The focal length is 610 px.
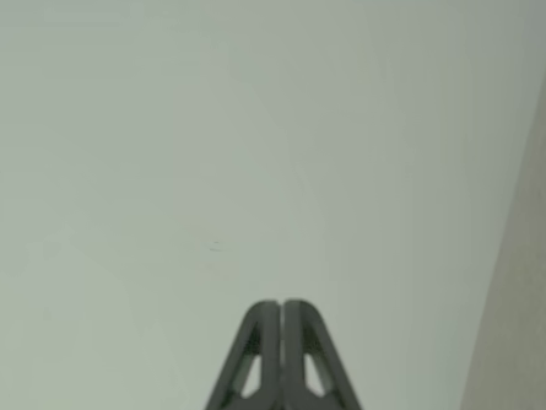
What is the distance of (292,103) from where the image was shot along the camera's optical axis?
0.60 m

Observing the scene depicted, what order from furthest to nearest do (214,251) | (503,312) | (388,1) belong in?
1. (214,251)
2. (388,1)
3. (503,312)

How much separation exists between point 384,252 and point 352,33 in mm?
238

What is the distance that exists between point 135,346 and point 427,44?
48.8 centimetres

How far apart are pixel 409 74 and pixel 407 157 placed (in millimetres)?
84

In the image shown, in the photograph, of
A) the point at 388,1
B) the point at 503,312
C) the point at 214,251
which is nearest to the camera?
the point at 503,312

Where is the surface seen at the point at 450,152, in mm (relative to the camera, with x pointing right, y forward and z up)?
(177, 614, 52)

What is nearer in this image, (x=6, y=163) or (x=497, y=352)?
(x=497, y=352)

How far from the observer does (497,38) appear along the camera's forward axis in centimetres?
56.0

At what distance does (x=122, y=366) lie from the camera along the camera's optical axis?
76.2 centimetres

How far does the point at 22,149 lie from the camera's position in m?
0.63

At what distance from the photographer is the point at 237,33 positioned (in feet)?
1.89

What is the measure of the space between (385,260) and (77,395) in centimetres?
44.9

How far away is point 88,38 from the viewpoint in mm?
583

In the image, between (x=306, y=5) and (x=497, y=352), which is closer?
(x=497, y=352)

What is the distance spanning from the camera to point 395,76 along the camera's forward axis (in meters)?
0.58

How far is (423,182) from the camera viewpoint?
630 mm

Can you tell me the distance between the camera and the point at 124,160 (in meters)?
0.64

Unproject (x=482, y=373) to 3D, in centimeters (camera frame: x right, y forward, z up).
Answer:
(16.4, 46.0, -13.2)

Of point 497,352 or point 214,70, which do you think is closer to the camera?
point 497,352

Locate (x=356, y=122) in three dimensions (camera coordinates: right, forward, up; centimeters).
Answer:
(8.1, 60.7, 8.1)

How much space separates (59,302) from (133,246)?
4.98 inches

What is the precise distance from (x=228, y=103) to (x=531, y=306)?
0.35 m
